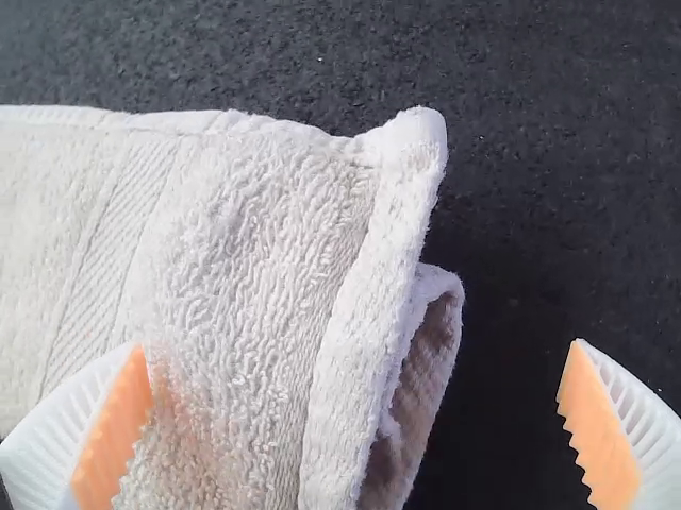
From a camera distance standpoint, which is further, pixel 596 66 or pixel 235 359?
pixel 596 66

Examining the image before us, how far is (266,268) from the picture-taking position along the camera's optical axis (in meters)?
0.10

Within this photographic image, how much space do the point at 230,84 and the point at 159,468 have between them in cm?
11.3

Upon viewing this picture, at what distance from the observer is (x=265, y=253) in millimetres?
102

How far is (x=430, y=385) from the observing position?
115mm

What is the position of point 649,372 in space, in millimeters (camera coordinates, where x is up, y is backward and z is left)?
(-23, -113, -67)

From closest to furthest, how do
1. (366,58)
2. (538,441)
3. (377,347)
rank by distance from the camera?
(377,347) → (538,441) → (366,58)

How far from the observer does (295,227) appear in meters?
0.10

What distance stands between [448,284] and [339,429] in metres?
0.04

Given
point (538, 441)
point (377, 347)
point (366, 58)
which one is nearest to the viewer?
point (377, 347)

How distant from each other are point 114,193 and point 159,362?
48 mm

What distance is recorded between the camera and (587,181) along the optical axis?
12.8 centimetres

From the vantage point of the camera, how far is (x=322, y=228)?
0.327 feet

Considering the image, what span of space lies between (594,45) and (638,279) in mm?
65

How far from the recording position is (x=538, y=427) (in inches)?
4.63

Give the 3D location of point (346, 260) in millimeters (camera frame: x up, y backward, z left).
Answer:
(1, -97, 0)

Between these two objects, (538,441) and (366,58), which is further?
(366,58)

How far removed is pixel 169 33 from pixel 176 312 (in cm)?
12.3

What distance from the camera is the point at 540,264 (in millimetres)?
127

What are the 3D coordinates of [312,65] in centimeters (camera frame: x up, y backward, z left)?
(5.8, -15.8, 1.0)

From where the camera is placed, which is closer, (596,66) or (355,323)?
(355,323)

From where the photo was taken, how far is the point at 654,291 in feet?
0.38

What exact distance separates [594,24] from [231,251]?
0.12 meters
